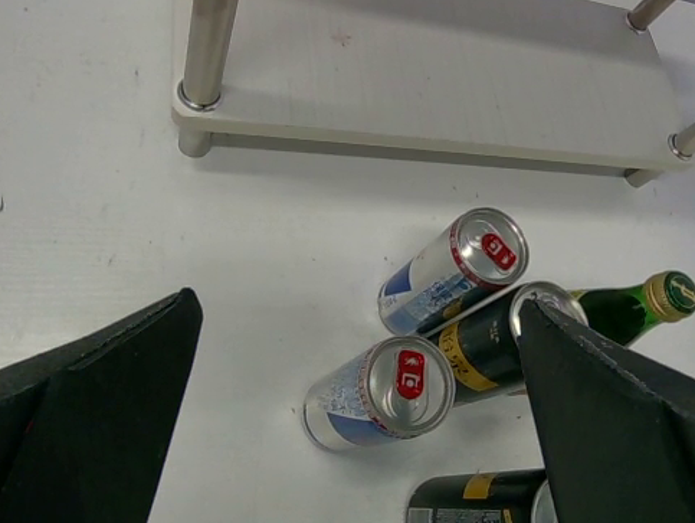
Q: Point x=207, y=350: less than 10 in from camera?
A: No
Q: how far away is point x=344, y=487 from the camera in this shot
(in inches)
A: 15.5 in
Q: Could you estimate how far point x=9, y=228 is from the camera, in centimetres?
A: 38.6 cm
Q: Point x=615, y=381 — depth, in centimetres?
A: 8.8 cm
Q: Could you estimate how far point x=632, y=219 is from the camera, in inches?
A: 22.7 in
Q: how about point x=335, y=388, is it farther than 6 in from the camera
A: Yes
